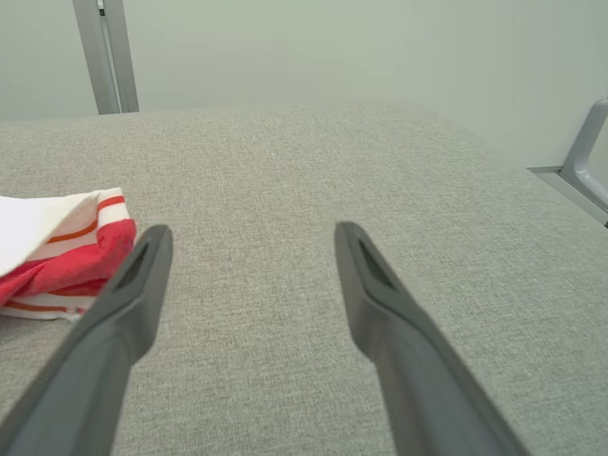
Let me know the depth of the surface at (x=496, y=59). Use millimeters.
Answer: 825 millimeters.
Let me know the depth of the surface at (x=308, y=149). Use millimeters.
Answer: 374 millimeters.
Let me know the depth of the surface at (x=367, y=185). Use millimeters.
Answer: 335 millimeters.
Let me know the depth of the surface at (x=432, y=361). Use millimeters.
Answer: 72 millimeters.
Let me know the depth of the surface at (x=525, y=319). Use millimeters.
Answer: 252 millimeters.
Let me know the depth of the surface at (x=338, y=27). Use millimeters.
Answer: 715 millimeters.
